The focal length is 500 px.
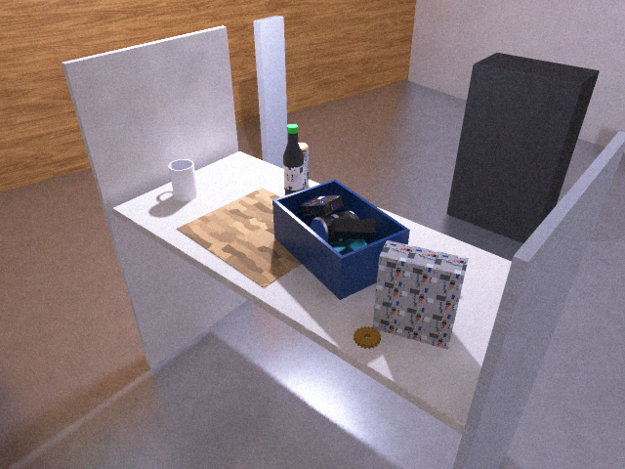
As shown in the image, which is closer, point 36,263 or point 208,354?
point 208,354

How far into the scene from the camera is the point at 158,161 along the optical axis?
61.79 inches

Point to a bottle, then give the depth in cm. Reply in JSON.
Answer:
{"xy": [293, 162], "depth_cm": 142.7}

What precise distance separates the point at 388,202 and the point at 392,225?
172.0 cm

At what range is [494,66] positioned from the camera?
2268 mm

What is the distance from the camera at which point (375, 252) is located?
113.0cm

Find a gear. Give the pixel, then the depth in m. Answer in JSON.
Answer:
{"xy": [364, 333], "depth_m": 1.045}

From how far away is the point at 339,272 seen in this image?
1100mm

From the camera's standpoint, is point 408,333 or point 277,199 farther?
point 277,199

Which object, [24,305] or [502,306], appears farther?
[24,305]

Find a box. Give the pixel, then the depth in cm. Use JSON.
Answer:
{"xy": [418, 293], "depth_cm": 96.9}

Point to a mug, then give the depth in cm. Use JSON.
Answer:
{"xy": [183, 180], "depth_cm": 147.2}

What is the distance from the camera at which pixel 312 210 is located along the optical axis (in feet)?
4.107

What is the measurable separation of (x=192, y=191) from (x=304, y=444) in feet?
2.948

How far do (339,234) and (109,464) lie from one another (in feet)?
3.604

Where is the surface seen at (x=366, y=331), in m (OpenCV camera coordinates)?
(0.115, 0.206, 1.049)

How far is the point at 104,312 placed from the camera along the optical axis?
215.0 centimetres

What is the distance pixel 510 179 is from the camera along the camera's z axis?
8.026 feet

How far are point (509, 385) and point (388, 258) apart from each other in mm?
346

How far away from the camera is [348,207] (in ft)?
4.411

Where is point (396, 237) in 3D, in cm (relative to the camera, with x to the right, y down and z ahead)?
(19.6, 0.8, 115.0)
